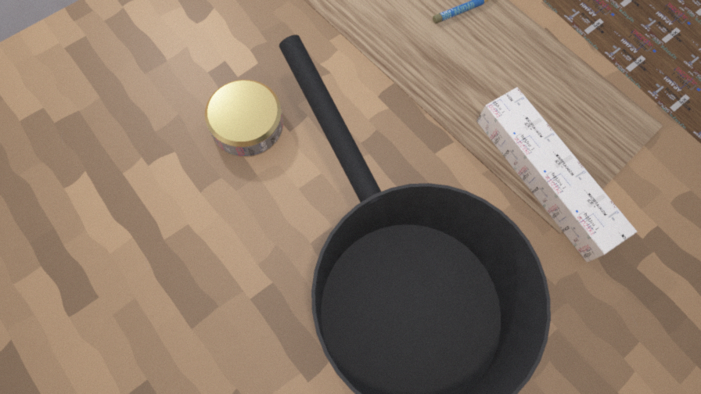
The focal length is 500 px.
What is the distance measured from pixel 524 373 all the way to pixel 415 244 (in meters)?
0.18

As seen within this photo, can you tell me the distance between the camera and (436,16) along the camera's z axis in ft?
2.10

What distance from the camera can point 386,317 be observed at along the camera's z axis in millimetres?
520

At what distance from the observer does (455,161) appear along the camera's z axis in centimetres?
58.7

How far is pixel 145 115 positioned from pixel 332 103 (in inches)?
10.26

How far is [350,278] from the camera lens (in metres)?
0.53

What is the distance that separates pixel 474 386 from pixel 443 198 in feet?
0.63

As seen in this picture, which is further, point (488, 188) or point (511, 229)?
point (488, 188)

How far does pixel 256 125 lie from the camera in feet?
1.82

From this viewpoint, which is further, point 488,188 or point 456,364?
point 488,188

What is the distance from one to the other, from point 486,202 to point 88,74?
49.0 centimetres

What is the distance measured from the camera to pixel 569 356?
1.699 feet

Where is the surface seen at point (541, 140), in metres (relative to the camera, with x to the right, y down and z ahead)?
(0.211, -0.063, 0.555)

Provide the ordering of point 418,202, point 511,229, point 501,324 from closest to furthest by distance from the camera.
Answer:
point 511,229, point 418,202, point 501,324

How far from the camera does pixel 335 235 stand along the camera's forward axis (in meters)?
0.44

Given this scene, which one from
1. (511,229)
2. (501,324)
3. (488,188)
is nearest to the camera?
(511,229)

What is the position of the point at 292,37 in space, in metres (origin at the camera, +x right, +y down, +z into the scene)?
(-0.053, -0.147, 0.463)

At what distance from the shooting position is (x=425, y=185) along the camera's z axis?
1.481 feet

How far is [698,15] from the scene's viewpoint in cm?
166.4

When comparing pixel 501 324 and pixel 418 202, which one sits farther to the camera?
pixel 501 324

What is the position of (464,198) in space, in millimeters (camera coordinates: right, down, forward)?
(104, 2, 460)

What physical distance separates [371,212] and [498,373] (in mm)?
190

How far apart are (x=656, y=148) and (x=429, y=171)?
0.28 meters
